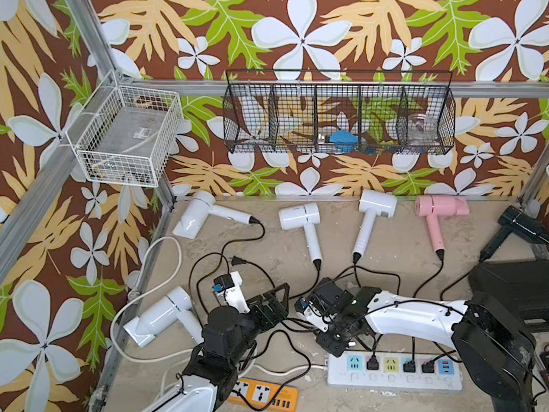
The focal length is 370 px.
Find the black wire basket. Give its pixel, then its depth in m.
(273, 112), 0.983 m
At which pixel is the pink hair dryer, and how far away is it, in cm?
(431, 207), 113.6 cm
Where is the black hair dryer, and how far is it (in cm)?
(517, 221), 110.9 cm
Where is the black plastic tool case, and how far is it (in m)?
(548, 302), 0.919 m
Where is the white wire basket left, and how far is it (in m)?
(128, 137), 0.865 m
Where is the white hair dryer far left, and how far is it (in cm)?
(201, 205), 114.2 cm
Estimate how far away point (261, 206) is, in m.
1.219
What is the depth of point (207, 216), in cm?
115.6
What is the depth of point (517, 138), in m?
1.097
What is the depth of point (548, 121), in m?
1.047
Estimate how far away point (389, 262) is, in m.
1.074
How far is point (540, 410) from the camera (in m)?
0.828
